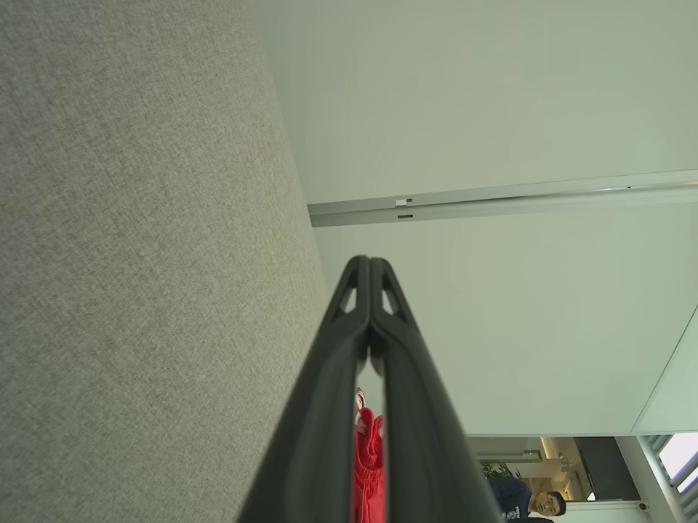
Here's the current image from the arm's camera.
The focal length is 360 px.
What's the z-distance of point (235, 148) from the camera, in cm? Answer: It's 25.8 cm away.
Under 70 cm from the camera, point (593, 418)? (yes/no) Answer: no
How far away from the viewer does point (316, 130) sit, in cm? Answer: 65.9 cm from the camera.
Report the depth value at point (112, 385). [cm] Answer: 15.3 cm.
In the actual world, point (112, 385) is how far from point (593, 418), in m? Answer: 1.416 m or so.
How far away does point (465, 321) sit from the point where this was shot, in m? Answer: 0.944 m from the camera.
